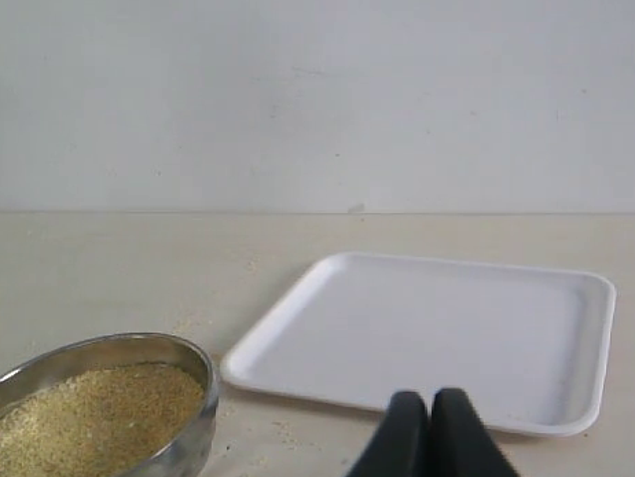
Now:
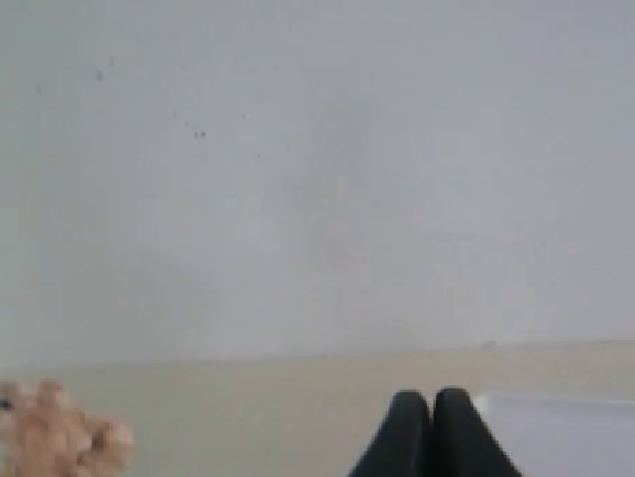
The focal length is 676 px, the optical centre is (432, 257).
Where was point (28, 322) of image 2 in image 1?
out of view
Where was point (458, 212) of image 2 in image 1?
[330, 46]
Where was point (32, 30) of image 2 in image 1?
out of view
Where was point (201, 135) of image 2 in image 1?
out of view
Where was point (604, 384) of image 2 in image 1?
[473, 250]
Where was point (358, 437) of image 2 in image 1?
[190, 290]
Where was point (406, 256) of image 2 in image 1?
[266, 96]
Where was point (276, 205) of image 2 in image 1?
[109, 15]
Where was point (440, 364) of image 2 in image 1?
[298, 226]
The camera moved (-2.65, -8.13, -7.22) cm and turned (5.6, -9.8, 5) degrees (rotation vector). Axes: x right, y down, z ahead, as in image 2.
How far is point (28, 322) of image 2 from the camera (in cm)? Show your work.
Same point in image 1: out of view, so can't triangulate
Depth ≈ 100.5 cm
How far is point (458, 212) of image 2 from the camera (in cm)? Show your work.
Same point in image 1: (330, 46)
Lens distortion: small
Without the rotation = (330, 46) rotated by (-5.6, 9.8, -5) degrees = (433, 123)
Parallax in y = 123 − 212 = -89 px
Pixels from centre = 123 − 257 = -134 px
Depth = (focal length × move down − pixels from centre × move ahead) / parallax = (676 × (-8.13) − (-134) × (-7.22)) / (-89) = (-5495.88 − 967.48) / (-89) = -6463.36 / (-89) = 72.6 cm
